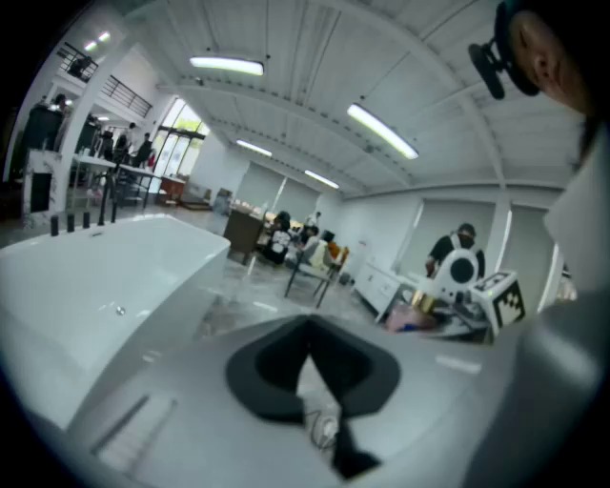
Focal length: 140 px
What's the length of the vector from pixel <332, 163> to pixel <233, 176>?
A. 13.4 ft
B. 5.8 ft
C. 8.8 ft
D. 3.8 ft
Answer:
A
Tell me how far into the scene pixel <312, 143> sits, measured from the camera.
A. 29.3 ft
B. 17.6 ft
C. 10.5 ft
D. 6.3 ft
Answer:
C
What's the depth of pixel <404, 148> in this frame?
A. 9.3 ft
B. 5.2 ft
C. 2.9 ft
D. 1.7 ft
Answer:
B
Not the pixel distance, the real one: how far is pixel <276, 191> from pixel <396, 293>?
A. 38.8 ft
B. 84.0 ft
C. 8.3 ft
D. 17.9 ft
Answer:
D
What's the camera's distance to pixel <332, 163>?
A. 25.9 ft
B. 52.2 ft
C. 12.8 ft
D. 105.3 ft
Answer:
C
Of pixel <396, 293> and pixel <233, 176>, which sits deeper in the scene?
A. pixel <233, 176>
B. pixel <396, 293>
Answer:
A
How far back from the lens is pixel <276, 191>?
A. 90.2 ft
B. 18.6 ft
C. 41.0 ft
D. 8.5 ft
Answer:
B
From the viewpoint of this shot, is pixel <407, 183> under 4 ft away?
A. No
B. Yes
Answer:
A
